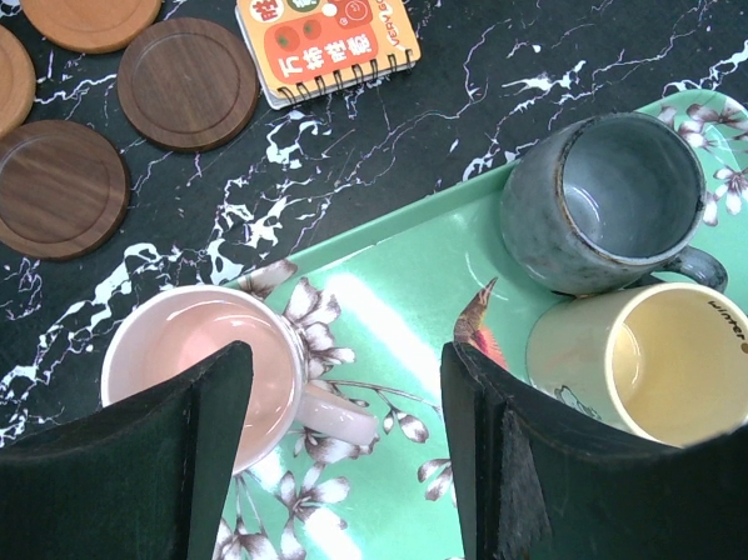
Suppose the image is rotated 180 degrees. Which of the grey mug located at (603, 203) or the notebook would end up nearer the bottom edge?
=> The notebook
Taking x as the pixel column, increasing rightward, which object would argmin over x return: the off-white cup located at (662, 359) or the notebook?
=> The notebook
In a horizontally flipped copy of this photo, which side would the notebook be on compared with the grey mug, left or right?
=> Right
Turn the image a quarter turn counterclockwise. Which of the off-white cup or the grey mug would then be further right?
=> The off-white cup
